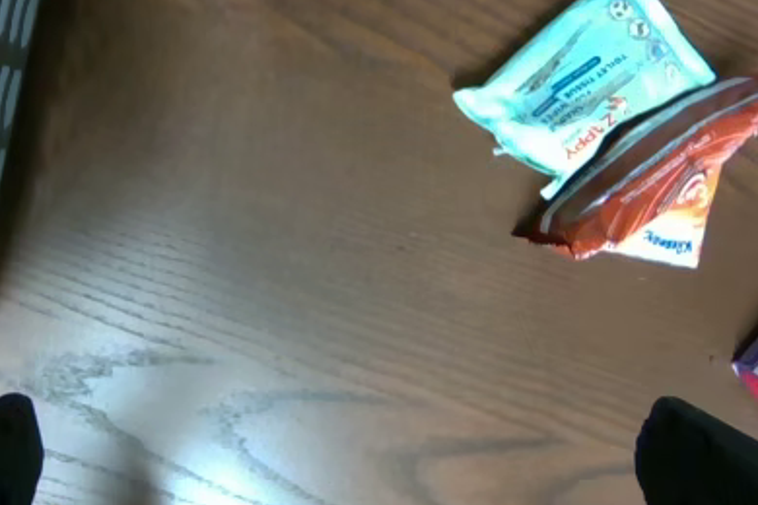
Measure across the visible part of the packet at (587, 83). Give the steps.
Real size ≈ 12.4 cm
Opposite edges: (504, 153), (669, 16)
Apparent size = √((669 − 504)² + (153 − 16)²) = 214 px
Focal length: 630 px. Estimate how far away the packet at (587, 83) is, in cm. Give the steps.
Depth = focal length × real size ÷ apparent size = 630 × 12.4 ÷ 214 = 36.5 cm
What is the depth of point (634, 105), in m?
0.338
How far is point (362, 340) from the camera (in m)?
0.367
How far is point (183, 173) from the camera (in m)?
0.340
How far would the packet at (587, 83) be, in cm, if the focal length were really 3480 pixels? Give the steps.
Depth = focal length × real size ÷ apparent size = 3480 × 12.4 ÷ 214 = 201.6 cm
